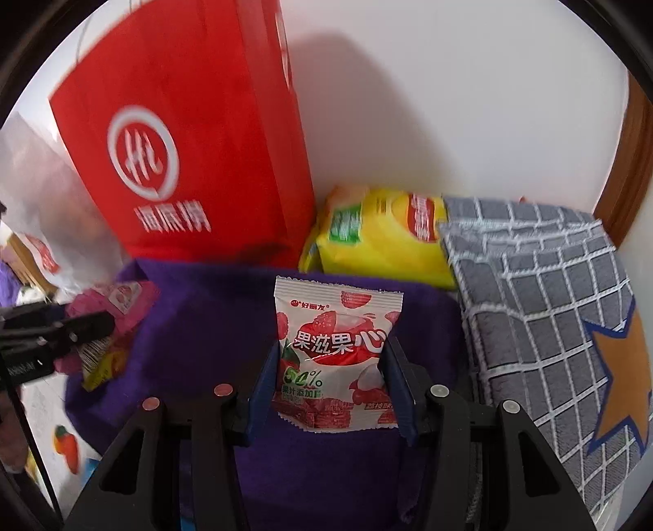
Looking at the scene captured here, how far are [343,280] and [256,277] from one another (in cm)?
7.5

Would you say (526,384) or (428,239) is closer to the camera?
(526,384)

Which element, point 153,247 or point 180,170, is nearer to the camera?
point 180,170

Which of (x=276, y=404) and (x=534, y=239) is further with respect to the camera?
(x=534, y=239)

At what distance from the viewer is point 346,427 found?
100mm

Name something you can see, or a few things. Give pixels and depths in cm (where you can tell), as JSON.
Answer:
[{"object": "yellow chip bag", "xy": [380, 240], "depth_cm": 21.4}, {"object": "orange star", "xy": [622, 378]}, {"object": "purple towel", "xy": [204, 326], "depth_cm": 21.2}]

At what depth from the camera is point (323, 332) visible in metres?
0.109

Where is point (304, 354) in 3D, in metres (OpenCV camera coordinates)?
(-0.012, 0.033, 0.106)

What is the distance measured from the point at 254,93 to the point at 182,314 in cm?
21.1

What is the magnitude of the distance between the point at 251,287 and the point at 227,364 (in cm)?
7.1

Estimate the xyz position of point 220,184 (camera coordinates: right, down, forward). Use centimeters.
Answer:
(-7.8, -6.5, 15.5)

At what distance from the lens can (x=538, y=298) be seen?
171 mm

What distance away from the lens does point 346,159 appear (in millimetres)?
258

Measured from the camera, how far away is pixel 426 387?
3.05 inches

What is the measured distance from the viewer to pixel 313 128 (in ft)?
0.766

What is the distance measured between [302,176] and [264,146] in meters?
0.091

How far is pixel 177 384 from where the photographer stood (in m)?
0.175

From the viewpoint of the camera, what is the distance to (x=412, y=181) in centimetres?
26.8
